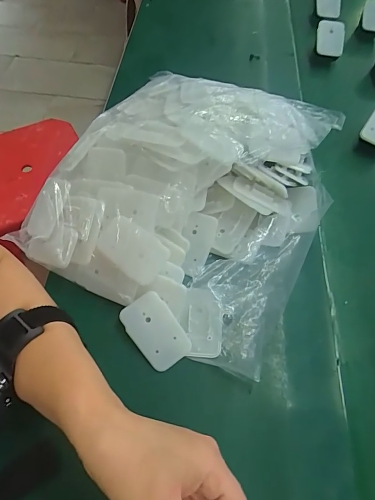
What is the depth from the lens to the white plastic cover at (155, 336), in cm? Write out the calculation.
Edges: (134, 300), (179, 360)
Physical size parallel to the image plane ≈ 7.1 cm
Apparent size = √((179 - 134)² + (360 - 300)²) = 75 px
Focal length ≈ 340 px
Distance = focal length × physical size / apparent size = 340 × 7.1 / 75 = 32.2 cm
